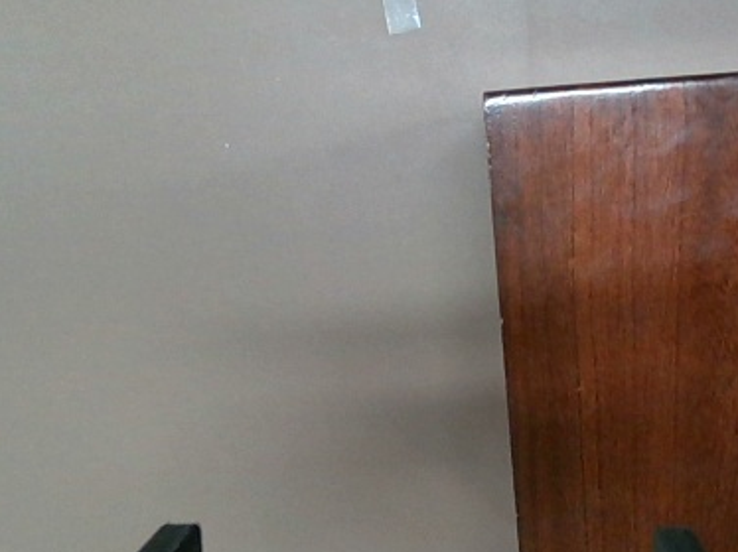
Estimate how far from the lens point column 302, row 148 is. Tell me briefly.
The depth is 59.2 cm.
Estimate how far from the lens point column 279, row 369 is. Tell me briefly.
The depth is 62.7 cm.
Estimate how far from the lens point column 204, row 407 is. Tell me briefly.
The depth is 64.3 cm.
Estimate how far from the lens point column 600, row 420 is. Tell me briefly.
The depth is 38.0 cm.
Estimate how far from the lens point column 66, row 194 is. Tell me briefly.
The depth is 62.8 cm.
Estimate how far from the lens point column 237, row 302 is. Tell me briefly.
The depth is 62.3 cm.
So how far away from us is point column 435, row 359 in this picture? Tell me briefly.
That's 60.5 cm.
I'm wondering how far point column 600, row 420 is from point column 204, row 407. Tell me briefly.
About 36.3 cm, straight-line.
